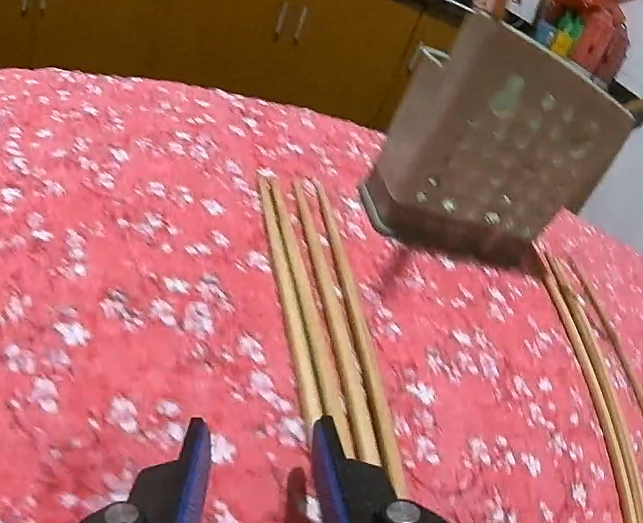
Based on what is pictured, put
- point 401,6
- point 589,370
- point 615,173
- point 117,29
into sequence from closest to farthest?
point 589,370, point 117,29, point 401,6, point 615,173

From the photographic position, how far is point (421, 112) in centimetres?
23.1

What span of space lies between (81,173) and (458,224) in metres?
0.22

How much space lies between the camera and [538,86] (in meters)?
0.20

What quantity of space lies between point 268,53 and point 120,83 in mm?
1043

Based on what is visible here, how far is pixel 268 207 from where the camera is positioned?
242 mm

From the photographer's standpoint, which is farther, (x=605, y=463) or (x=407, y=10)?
(x=407, y=10)

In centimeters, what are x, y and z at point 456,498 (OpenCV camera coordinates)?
(5.6, 9.0, 15.0)

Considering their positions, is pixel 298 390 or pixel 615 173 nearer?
pixel 298 390

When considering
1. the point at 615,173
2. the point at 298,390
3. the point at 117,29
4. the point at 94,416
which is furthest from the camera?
the point at 615,173

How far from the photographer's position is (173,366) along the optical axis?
0.491 feet

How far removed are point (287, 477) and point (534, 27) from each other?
7.194 ft

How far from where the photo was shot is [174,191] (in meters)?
0.23

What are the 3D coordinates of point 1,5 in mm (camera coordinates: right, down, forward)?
(-879, -804, 879)

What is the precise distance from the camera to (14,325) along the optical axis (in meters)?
0.14

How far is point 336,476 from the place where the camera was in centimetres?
8.9

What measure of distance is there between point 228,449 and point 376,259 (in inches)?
5.50

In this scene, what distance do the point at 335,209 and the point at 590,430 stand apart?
7.94 inches

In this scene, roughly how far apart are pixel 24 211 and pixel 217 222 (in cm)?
9.8

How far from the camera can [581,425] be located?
20.8 cm

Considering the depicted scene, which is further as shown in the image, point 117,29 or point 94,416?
point 117,29

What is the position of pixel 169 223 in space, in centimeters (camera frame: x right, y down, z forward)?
(-7.3, -2.0, 20.6)

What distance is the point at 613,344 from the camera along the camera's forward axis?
0.29 meters
